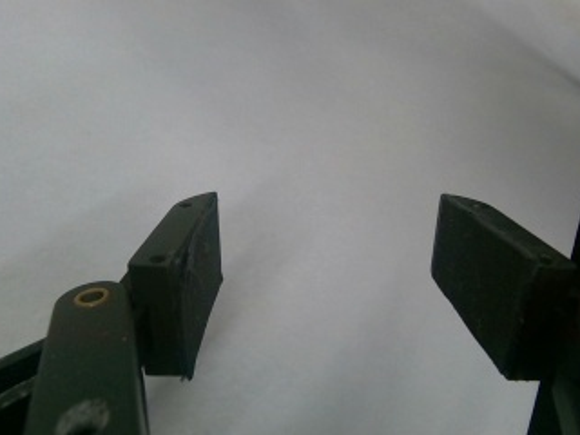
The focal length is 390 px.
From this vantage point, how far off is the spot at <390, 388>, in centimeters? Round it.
15 centimeters

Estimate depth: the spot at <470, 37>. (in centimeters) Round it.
29 centimeters

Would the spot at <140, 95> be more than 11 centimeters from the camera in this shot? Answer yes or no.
yes

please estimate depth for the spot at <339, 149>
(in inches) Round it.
8 inches

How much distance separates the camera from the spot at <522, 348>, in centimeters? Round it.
7 centimeters

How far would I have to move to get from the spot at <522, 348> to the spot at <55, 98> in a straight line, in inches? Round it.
7 inches

